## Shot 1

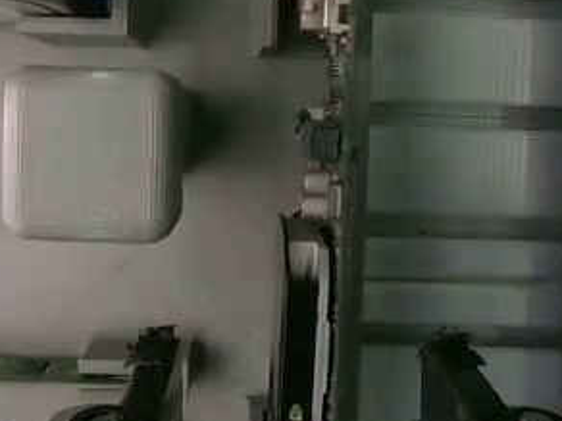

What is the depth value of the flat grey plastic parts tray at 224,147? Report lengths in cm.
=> approximately 26.2 centimetres
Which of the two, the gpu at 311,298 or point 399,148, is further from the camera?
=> point 399,148
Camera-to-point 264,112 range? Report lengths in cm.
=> approximately 26.1 centimetres
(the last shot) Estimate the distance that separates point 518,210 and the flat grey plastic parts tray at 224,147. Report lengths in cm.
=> approximately 10.7 centimetres
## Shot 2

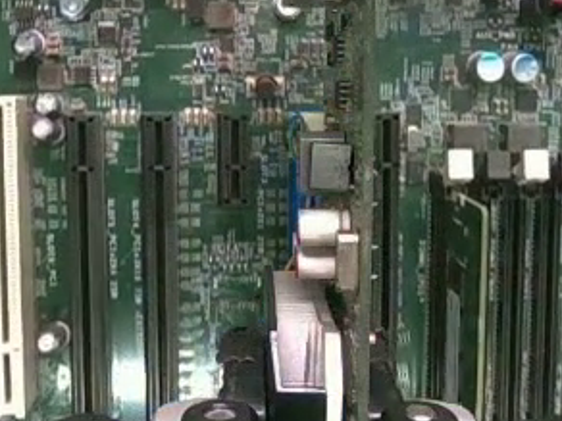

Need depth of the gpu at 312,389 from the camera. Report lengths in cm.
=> approximately 12.2 centimetres
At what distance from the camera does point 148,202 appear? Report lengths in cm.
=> approximately 20.5 centimetres
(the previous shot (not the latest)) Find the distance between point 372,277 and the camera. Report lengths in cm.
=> approximately 27.5 centimetres
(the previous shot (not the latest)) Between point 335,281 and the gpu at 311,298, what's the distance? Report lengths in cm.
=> approximately 0.8 centimetres
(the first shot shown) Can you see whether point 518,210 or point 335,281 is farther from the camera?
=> point 518,210
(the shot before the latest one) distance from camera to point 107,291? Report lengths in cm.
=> approximately 26.7 centimetres
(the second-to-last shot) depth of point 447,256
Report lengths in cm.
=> approximately 27.4 centimetres
